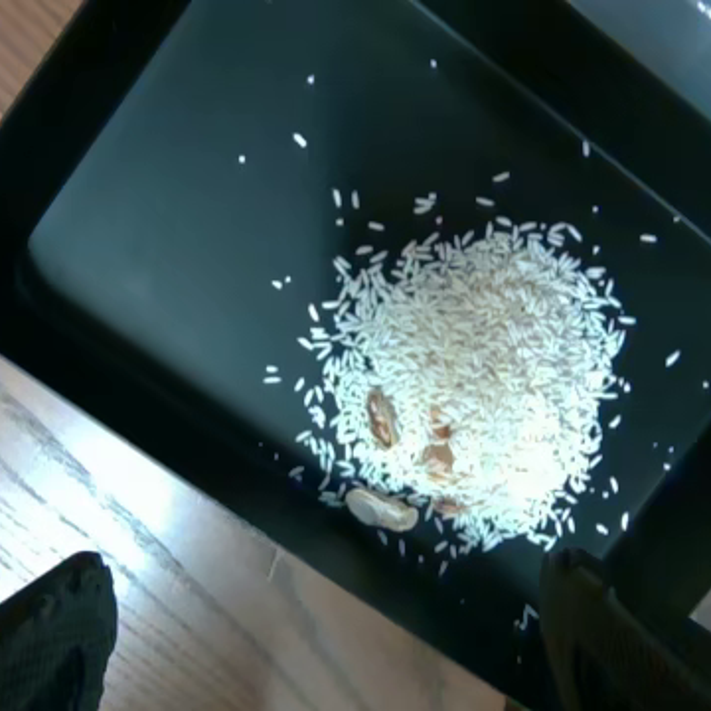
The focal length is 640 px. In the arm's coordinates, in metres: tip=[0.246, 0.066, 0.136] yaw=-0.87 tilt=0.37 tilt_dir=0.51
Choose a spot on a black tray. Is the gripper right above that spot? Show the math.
Black tray: at (143, 220)
Spot straight below the gripper: (291, 412)
Offset right in the picture ≈ -0.053 m
Offset up in the picture ≈ 0.069 m
Picture right, in the arm's axes = (cos(yaw), sin(yaw)) = (cos(-0.87), sin(-0.87)) = (0.645, -0.764)
Picture up, in the arm's axes = (-sin(yaw), cos(yaw)) = (0.764, 0.645)
Move = offset right × picture right + offset up × picture up = -0.053 × (0.645, -0.764) + 0.069 × (0.764, 0.645) = (0.019, 0.085) m
Target = tip + move = (0.246, 0.066) + (0.019, 0.085) = (0.265, 0.151) m
Length of the move = √(0.019² + 0.085²) = 0.087 m
Lined up (within 0.02 m)? 0.087 ≥ 0.02, so no
